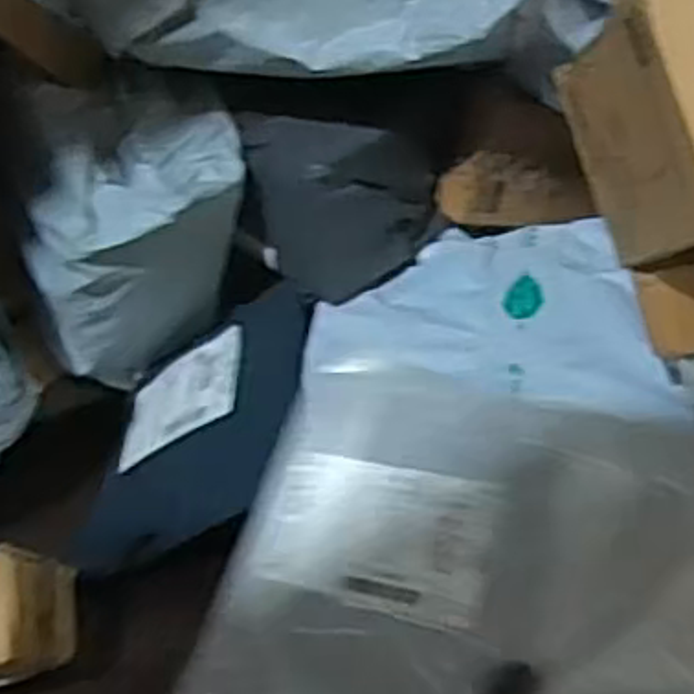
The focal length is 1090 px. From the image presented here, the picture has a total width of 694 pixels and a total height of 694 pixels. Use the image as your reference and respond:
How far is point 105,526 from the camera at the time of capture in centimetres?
82.1

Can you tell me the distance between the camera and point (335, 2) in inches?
25.45

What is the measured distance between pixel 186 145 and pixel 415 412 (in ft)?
0.90

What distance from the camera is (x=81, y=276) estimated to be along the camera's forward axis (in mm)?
772

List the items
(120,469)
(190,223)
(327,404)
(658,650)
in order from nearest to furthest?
(658,650) → (327,404) → (190,223) → (120,469)

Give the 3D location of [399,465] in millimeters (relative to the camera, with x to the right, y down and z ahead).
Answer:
(30, 65, 610)

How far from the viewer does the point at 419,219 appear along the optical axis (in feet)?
2.67

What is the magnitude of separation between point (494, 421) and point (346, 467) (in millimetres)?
93

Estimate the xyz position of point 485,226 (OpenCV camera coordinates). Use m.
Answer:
(0.103, -0.089, 0.801)

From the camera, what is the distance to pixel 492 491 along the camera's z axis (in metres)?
0.57

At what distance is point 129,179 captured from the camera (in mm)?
764

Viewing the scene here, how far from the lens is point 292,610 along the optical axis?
60.0cm

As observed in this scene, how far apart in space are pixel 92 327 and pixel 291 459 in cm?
25.9

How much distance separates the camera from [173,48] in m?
0.69

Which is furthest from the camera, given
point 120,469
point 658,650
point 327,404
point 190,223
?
point 120,469

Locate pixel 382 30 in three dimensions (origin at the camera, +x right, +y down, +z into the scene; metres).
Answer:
(0.021, -0.191, 0.647)

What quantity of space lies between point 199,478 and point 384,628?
0.805ft

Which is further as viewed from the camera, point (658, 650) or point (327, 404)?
point (327, 404)

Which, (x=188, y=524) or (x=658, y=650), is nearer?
(x=658, y=650)

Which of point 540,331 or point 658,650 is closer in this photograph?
point 658,650

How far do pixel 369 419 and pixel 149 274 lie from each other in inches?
8.93

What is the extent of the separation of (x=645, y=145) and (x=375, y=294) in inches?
11.55

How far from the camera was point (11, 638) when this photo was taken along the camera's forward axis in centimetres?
67.2
